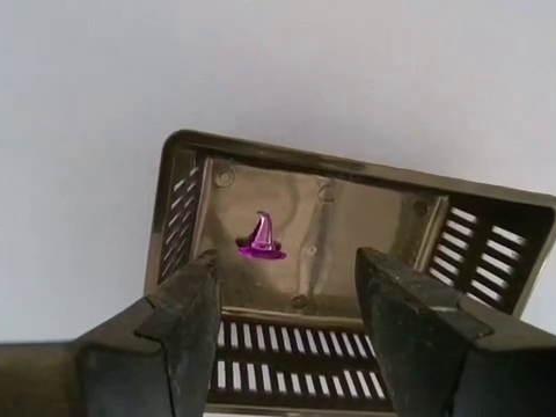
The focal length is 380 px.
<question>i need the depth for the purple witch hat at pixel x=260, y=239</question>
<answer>182 mm.</answer>
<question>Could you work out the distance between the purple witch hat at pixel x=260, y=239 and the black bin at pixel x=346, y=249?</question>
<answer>46 mm.</answer>
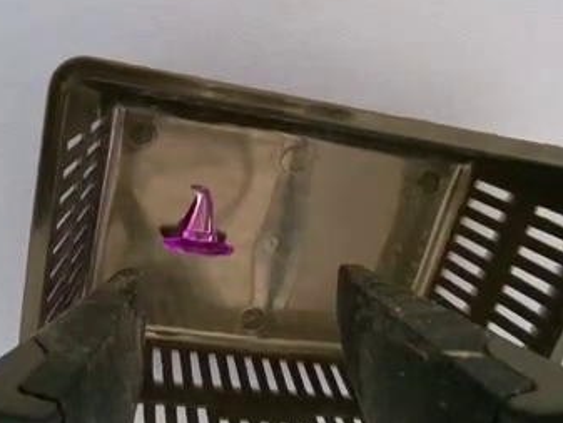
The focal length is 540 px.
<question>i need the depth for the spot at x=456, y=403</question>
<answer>71 mm.</answer>
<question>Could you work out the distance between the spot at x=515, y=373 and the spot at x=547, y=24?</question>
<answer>163 mm.</answer>
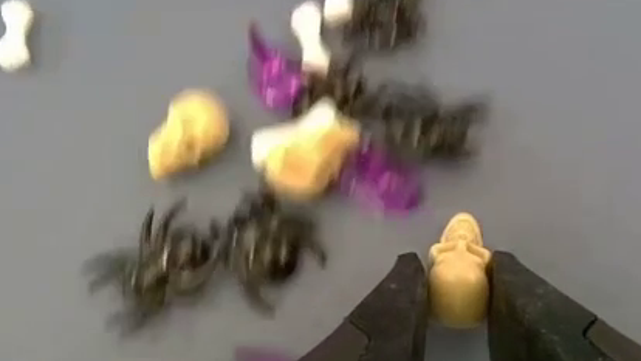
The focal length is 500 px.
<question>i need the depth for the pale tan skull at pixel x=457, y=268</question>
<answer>94 mm.</answer>
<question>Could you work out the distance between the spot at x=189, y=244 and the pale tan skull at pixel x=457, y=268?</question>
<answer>68 mm.</answer>
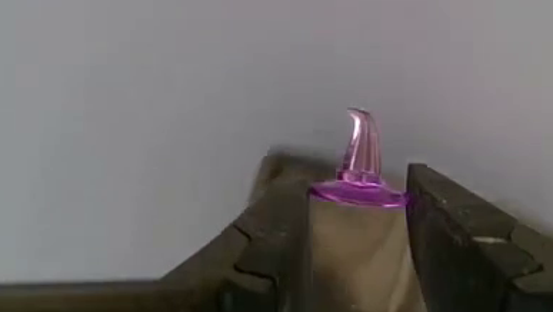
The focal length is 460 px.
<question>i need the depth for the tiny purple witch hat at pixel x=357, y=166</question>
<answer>108 mm.</answer>
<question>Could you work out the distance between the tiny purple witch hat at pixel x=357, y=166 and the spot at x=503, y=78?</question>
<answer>129 mm.</answer>
